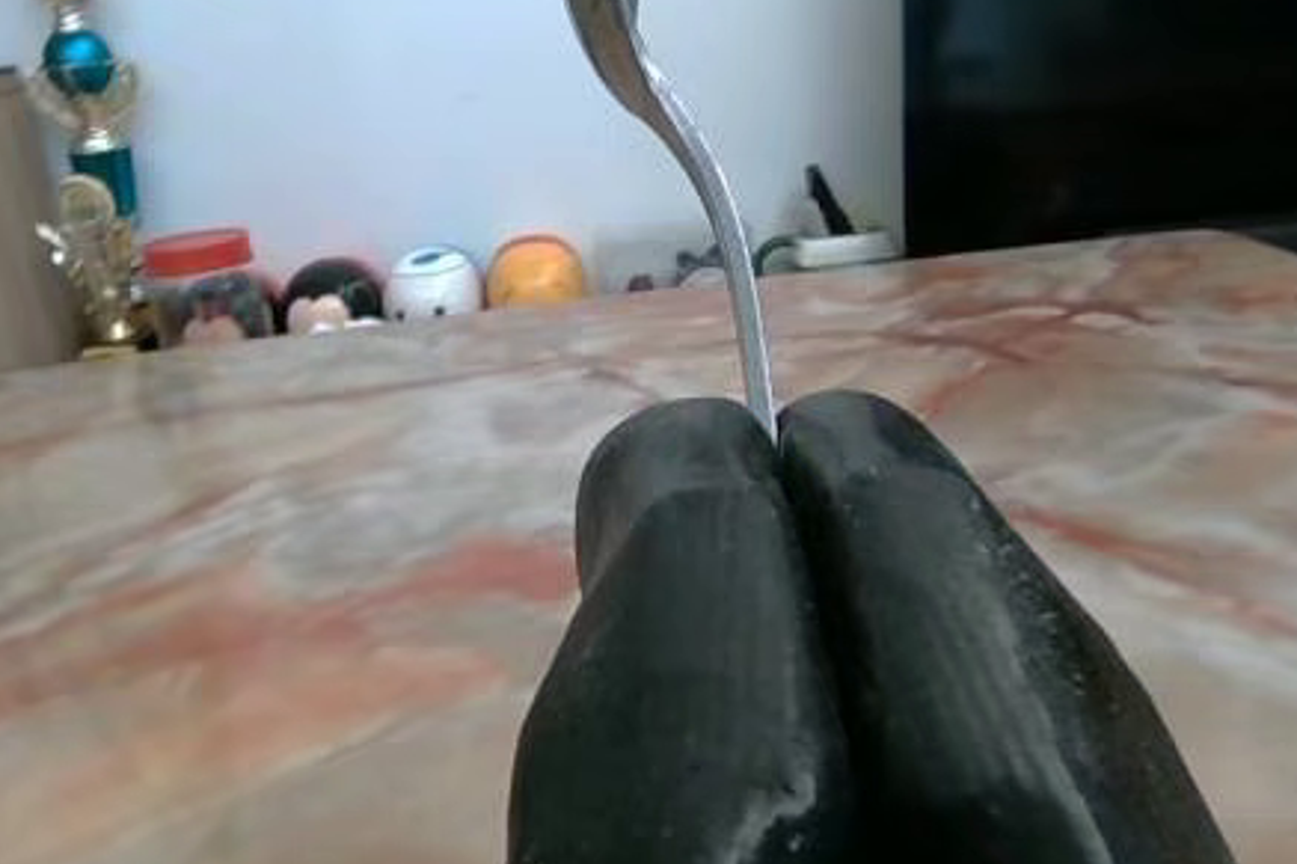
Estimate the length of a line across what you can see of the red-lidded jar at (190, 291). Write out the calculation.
Actual span ≈ 10.2 cm
Edge pixels: (150, 300), (263, 277)
Span in pixels = √((263 - 150)² + (300 - 277)²) = 115 px
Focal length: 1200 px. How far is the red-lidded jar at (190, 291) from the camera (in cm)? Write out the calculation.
Distance from the camera = focal length × actual span / span in pixels = 1200 × 10.2 / 115 = 106.4 cm
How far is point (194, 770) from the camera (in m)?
0.288
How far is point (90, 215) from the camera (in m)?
1.137
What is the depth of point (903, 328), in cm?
57.8
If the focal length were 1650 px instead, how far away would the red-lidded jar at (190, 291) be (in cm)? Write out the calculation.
Distance from the camera = focal length × actual span / span in pixels = 1650 × 10.2 / 115 = 146.3 cm
